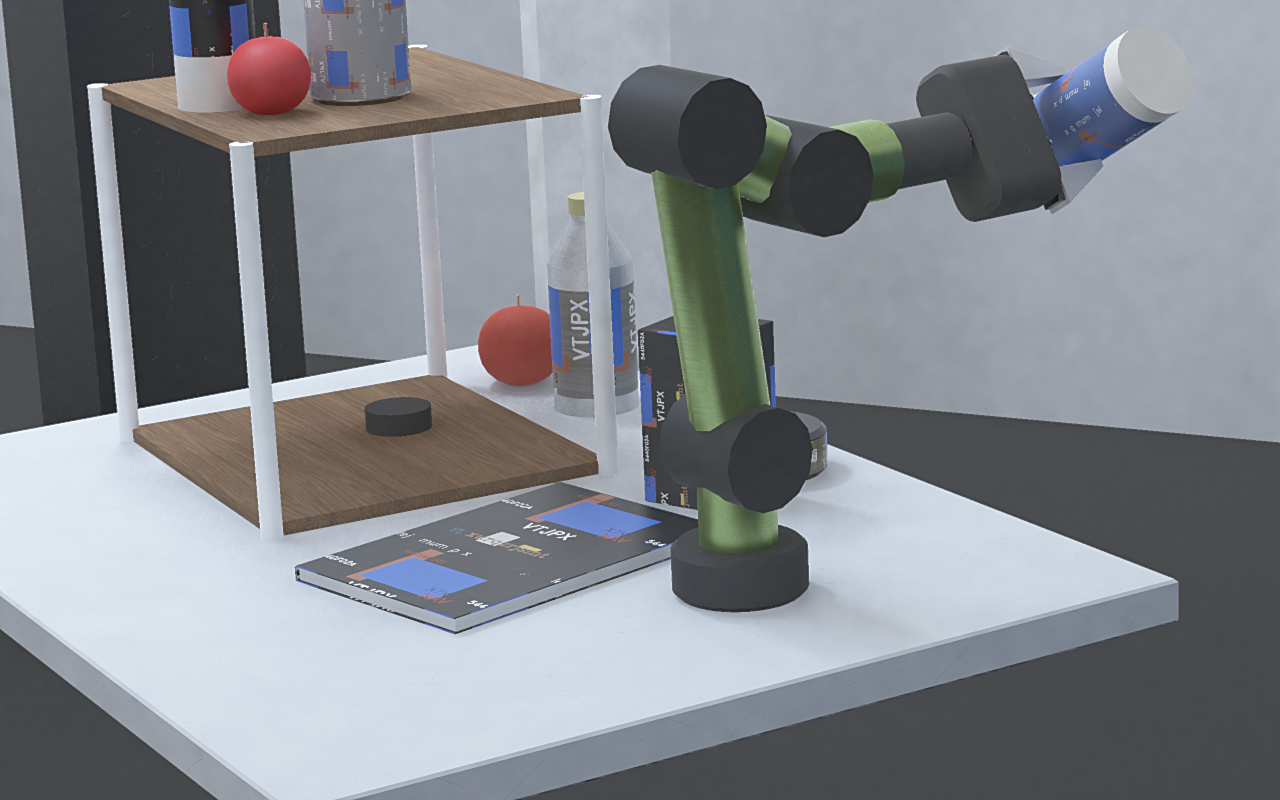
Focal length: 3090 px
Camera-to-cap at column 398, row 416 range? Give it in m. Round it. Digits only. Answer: 2.4
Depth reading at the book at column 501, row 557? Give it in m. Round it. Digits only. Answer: 2.1
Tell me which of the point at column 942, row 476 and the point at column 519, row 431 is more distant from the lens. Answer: point at column 942, row 476
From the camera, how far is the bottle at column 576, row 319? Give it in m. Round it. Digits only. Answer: 2.4
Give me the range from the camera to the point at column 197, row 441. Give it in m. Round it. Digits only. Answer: 2.4
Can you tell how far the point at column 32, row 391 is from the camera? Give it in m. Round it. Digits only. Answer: 5.6
